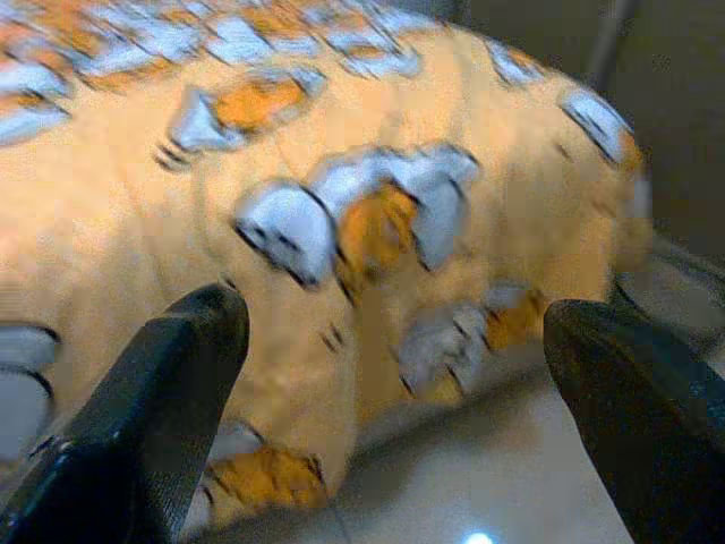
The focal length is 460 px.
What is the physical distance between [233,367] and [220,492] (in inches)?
22.00

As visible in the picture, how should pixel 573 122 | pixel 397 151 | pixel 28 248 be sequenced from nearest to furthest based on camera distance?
pixel 28 248 → pixel 397 151 → pixel 573 122

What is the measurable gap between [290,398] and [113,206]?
26.5 cm

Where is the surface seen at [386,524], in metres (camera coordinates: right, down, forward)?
(0.047, 0.438, 0.777)

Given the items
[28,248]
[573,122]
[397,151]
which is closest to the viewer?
[28,248]

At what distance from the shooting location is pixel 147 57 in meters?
0.73

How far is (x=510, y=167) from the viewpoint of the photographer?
57.4cm

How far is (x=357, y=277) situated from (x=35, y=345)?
30.0 cm

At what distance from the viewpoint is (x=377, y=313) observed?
56.5cm

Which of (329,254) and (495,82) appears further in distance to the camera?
(495,82)

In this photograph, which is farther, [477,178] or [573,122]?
[573,122]

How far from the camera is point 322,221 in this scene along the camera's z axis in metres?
0.47

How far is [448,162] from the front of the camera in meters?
0.53

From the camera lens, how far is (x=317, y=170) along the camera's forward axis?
47.4 cm

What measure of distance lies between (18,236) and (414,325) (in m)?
0.43

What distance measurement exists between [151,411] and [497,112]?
633 mm

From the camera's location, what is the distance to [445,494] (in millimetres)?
815

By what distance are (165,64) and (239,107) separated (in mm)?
246

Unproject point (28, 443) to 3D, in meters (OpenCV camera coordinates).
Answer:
(-0.314, 0.168, 0.436)

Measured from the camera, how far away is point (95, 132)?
48.0 centimetres

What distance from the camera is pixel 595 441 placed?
0.275 feet

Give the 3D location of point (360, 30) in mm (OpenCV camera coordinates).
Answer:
(2, -446, 858)

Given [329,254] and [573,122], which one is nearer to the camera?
[329,254]
